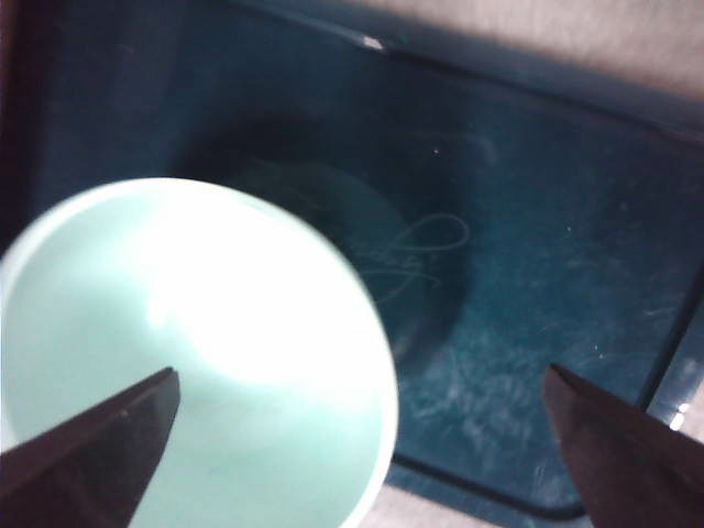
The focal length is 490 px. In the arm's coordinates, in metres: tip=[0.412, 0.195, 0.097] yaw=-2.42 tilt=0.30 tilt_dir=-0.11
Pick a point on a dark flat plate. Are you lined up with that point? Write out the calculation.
Dark flat plate: at (528, 276)
Spot straight below the gripper: (369, 373)
Offset right in the picture ≈ 0.046 m
Offset up in the picture ≈ 0.019 m
Picture right, in the arm's axes = (cos(yaw), sin(yaw)) = (cos(-2.42), sin(-2.42)) = (-0.751, -0.661)
Picture up, in the arm's axes = (-sin(yaw), cos(yaw)) = (0.661, -0.751)
Move = offset right × picture right + offset up × picture up = 0.046 × (-0.751, -0.661) + 0.019 × (0.661, -0.751) = (-0.022, -0.045) m
Goal = tip + move = (0.412, 0.195) + (-0.022, -0.045) = (0.390, 0.150) m
Distance to move = √((-0.022)² + (-0.045)²) = 0.050 m
Lined up (within 0.02 m)? 0.050 ≥ 0.02, so no
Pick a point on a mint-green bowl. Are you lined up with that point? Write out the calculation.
Mint-green bowl: at (188, 364)
Spot straight below the gripper: (369, 373)
Offset right in the picture ≈ -0.081 m
Offset up in the picture ≈ -0.022 m
Picture right, in the arm's axes = (cos(yaw), sin(yaw)) = (cos(-2.42), sin(-2.42)) = (-0.751, -0.661)
Picture up, in the arm's axes = (-sin(yaw), cos(yaw)) = (0.661, -0.751)
Move = offset right × picture right + offset up × picture up = -0.081 × (-0.751, -0.661) + (-0.022) × (0.661, -0.751) = (0.046, 0.070) m
Goal = tip + move = (0.412, 0.195) + (0.046, 0.070) = (0.458, 0.265) m
Distance to move = √(0.046² + 0.070²) = 0.084 m
Lined up (within 0.02 m)? 0.084 ≥ 0.02, so no
